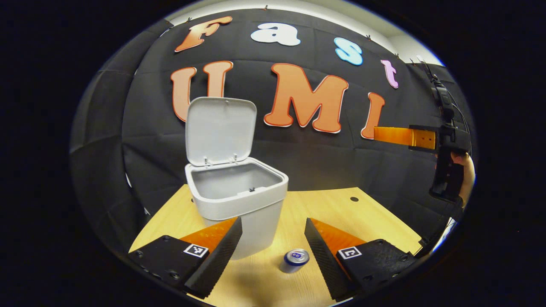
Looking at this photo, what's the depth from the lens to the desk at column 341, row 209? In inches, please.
24.0 in.
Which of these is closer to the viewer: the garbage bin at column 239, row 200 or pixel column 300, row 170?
The garbage bin at column 239, row 200 sits closer.
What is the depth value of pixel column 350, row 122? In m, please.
I'd say 0.611 m.
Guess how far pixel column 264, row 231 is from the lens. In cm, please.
Around 31.8 cm.
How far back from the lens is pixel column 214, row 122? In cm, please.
Close to 34.3 cm.
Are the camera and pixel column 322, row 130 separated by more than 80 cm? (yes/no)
No
